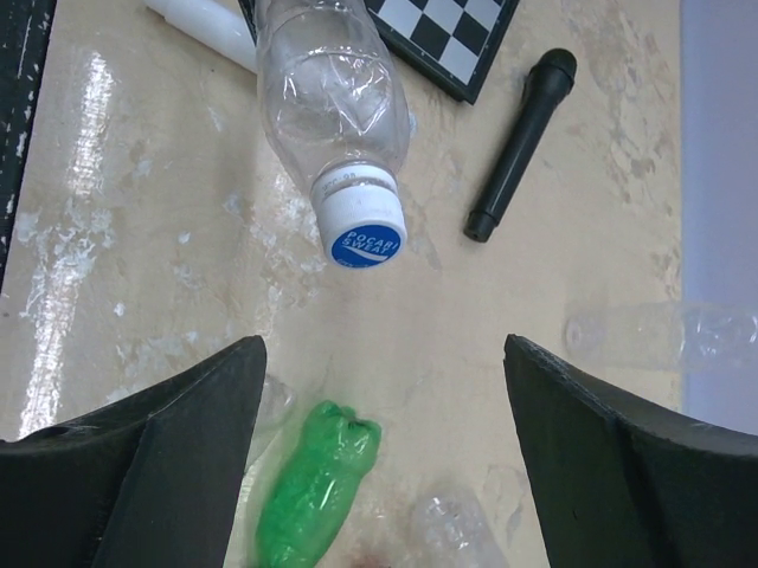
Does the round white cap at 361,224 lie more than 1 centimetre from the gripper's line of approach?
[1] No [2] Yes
2
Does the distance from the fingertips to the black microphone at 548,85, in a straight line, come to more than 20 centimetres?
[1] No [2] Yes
2
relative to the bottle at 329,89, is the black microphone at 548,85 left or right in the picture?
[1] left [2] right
2
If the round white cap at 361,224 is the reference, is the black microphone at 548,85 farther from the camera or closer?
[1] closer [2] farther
2
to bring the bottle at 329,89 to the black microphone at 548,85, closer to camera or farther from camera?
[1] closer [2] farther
2
